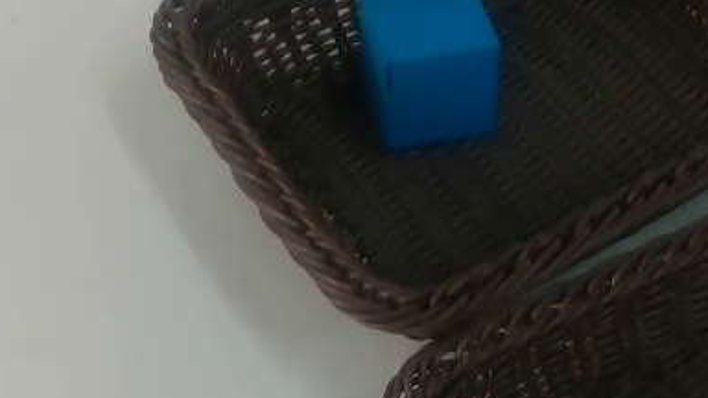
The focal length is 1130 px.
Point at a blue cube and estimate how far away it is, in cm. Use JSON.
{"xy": [432, 43], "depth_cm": 46.7}
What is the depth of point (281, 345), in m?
0.467
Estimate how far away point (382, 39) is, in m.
0.466
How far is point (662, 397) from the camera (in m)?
0.456
